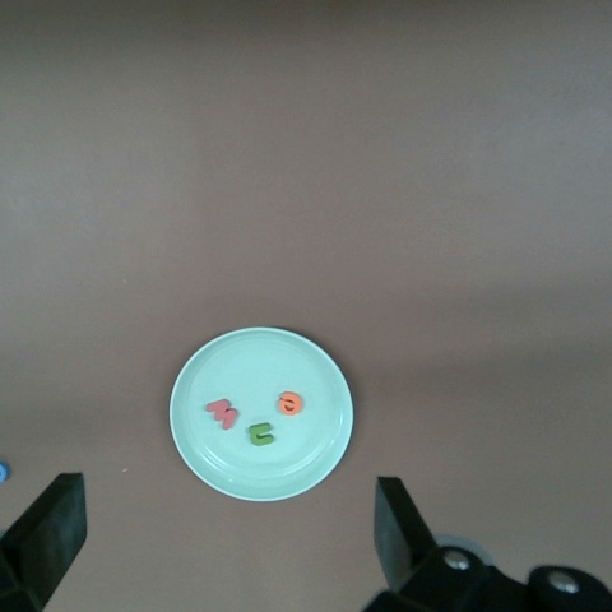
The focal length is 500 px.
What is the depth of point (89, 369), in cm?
56.1
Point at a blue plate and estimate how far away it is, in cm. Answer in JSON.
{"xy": [256, 451], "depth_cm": 56.1}
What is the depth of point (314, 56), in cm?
49.7
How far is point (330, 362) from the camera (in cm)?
52.2
